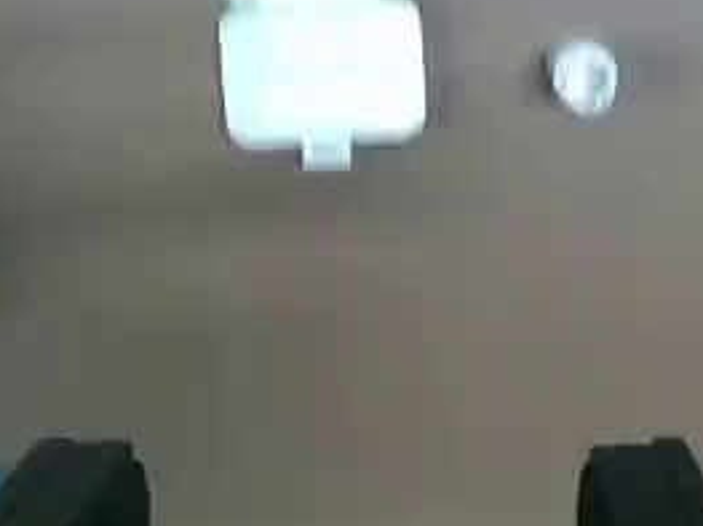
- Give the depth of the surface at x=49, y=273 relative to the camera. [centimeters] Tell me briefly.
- About 63.4 cm.
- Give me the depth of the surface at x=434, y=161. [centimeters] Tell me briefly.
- Somewhere near 59.2 cm.
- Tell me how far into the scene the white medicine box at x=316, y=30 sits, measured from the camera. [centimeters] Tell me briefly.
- Somewhere near 55.6 cm.
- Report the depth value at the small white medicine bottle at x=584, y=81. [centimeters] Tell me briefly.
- 52.7 cm.
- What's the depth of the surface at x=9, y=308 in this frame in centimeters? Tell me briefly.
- Maybe 64.3 cm.
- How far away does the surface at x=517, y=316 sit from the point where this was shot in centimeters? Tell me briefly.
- Around 62.2 cm.
